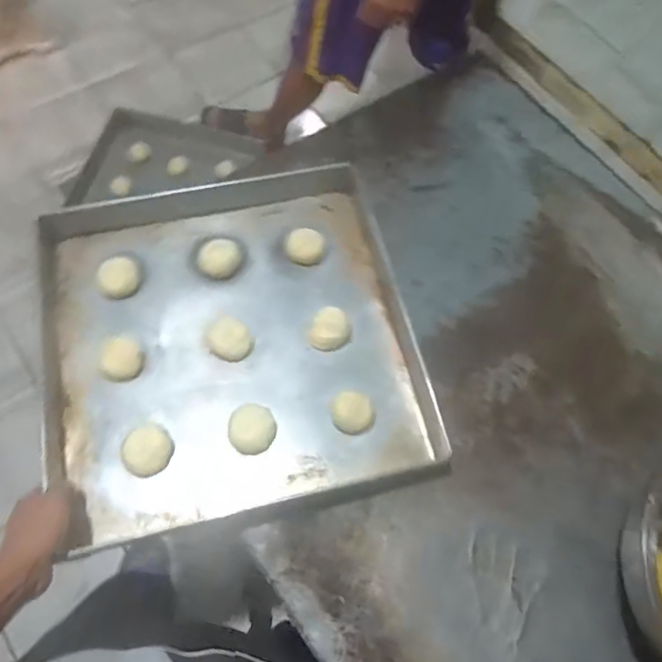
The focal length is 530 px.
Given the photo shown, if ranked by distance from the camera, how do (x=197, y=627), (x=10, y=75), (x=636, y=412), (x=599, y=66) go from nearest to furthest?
(x=197, y=627) → (x=636, y=412) → (x=10, y=75) → (x=599, y=66)

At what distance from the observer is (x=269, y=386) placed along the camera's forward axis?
0.731 metres

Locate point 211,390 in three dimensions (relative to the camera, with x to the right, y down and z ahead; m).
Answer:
(-0.161, 0.080, 0.715)

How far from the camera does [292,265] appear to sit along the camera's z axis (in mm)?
801

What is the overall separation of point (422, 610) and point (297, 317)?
1.341 ft

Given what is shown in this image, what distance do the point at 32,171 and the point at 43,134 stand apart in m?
0.131

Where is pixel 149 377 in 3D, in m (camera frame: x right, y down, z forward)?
(-0.241, 0.062, 0.709)

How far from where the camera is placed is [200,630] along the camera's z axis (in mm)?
600

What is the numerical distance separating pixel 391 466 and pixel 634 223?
569 mm

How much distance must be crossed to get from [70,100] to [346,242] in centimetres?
149.7

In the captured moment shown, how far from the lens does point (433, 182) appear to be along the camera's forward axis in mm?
860

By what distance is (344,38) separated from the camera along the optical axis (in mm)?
1220

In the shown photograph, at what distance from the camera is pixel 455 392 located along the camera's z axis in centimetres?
72.7

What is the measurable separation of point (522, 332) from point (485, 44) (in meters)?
1.421

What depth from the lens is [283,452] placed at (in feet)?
2.270

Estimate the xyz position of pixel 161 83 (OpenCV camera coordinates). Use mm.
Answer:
(-636, -933, 2009)

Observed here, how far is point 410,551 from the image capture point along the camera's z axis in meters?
0.657

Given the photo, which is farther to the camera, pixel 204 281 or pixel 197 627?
pixel 204 281

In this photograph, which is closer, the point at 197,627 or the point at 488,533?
the point at 197,627

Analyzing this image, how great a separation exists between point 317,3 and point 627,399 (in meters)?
1.004

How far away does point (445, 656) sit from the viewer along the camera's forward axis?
0.617 meters

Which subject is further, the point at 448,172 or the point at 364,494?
the point at 448,172

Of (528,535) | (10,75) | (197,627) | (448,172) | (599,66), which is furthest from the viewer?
(599,66)
